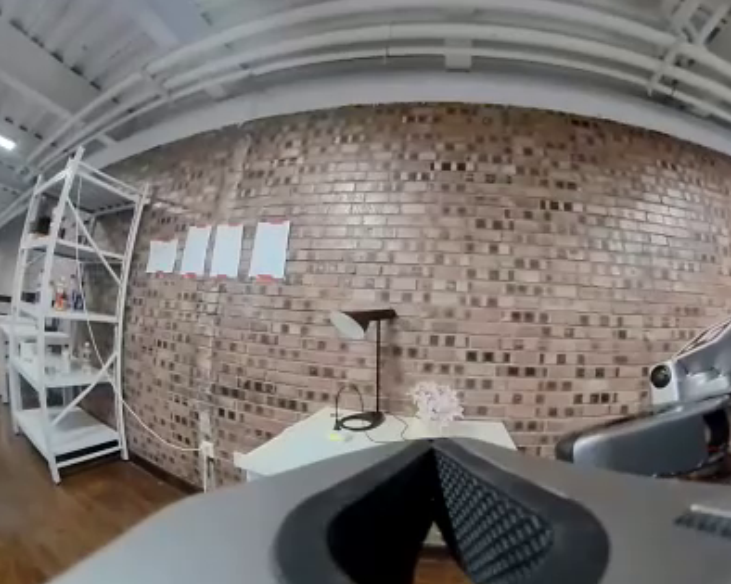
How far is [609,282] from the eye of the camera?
0.96m

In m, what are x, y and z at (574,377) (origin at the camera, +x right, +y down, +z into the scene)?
(0.885, 0.375, 0.960)

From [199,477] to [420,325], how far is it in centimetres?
155.4

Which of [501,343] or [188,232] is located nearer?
[501,343]

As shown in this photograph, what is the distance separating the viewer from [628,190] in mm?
977

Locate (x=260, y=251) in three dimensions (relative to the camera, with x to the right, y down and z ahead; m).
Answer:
(-0.551, -0.212, 1.460)

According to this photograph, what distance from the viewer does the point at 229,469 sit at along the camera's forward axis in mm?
1351

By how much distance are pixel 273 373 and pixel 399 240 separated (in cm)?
88.3

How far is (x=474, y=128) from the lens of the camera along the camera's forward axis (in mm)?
1241

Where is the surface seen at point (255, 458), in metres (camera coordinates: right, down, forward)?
(-0.323, 0.457, 0.709)

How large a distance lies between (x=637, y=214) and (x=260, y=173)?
2032 mm

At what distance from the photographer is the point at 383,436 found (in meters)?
0.92

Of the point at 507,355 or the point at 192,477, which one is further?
the point at 192,477

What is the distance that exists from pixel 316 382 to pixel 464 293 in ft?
2.59

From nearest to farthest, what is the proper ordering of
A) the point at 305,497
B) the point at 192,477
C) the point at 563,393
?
the point at 305,497 → the point at 563,393 → the point at 192,477

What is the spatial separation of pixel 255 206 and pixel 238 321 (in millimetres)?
623

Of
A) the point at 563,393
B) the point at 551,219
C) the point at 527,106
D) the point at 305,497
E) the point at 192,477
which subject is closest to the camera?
the point at 305,497

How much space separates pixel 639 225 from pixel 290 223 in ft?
5.80

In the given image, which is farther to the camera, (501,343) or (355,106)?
(355,106)

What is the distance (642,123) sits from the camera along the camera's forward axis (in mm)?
972

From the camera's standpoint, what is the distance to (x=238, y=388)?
1.39 meters

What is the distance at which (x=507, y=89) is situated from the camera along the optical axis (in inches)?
48.02

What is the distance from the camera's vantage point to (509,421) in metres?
1.02
